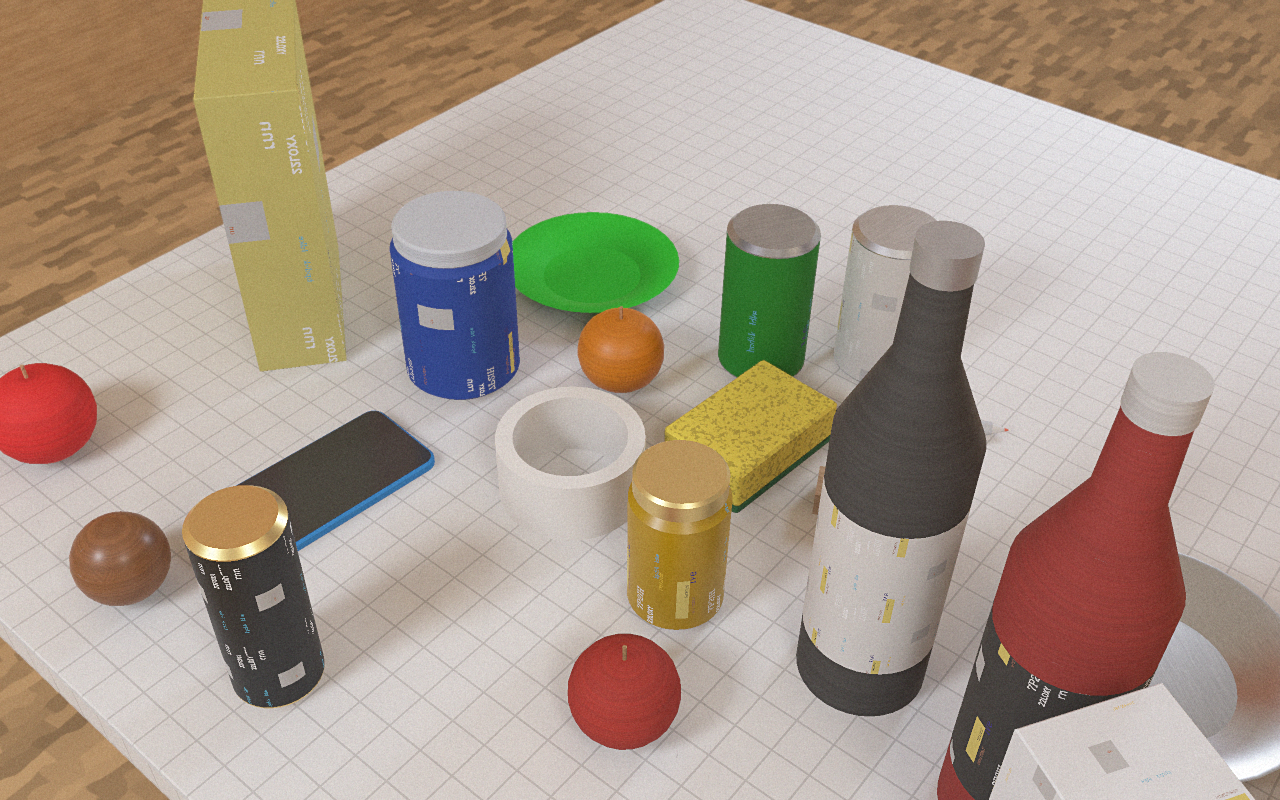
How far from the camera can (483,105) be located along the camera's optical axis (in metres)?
1.252

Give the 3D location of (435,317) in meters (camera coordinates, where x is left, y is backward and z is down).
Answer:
(0.141, -0.858, -0.057)

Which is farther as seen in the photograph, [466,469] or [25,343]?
[25,343]

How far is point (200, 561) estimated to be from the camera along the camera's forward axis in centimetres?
62.9

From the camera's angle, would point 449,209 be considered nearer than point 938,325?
No

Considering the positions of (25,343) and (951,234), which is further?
(25,343)

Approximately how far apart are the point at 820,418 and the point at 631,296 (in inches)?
8.48

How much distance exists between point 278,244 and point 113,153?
228.9 cm

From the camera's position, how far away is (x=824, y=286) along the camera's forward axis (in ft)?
3.370

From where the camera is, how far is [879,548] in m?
0.622

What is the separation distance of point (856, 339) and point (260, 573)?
466mm

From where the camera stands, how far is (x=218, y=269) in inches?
40.68

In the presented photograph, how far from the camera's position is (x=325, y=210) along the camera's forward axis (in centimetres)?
93.5

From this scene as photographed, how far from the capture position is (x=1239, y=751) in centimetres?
68.4

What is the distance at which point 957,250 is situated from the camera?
537 millimetres

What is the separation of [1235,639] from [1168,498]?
0.991 feet

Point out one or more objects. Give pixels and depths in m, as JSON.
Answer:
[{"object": "bottle", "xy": [1086, 582], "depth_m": 0.518}, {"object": "can", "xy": [255, 594], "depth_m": 0.644}]

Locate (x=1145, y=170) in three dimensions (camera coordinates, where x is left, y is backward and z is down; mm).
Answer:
(-477, -1175, -217)
